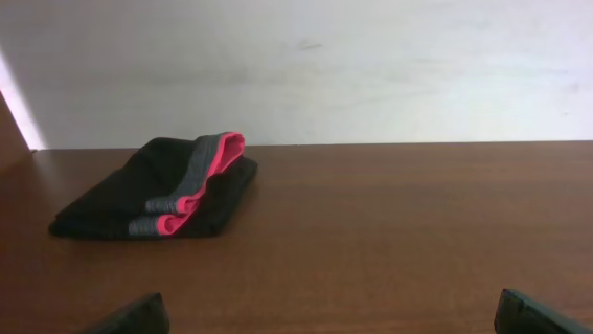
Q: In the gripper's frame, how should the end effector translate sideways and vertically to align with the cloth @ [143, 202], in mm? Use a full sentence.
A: Aligning the claw with the cloth @ [143, 202] in the tool frame takes 226 mm left and 118 mm down.
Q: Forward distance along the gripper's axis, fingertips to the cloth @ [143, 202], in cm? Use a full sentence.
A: The axial distance from the jaws to the cloth @ [143, 202] is 28.1 cm.
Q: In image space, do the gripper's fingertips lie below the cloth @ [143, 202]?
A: Yes.
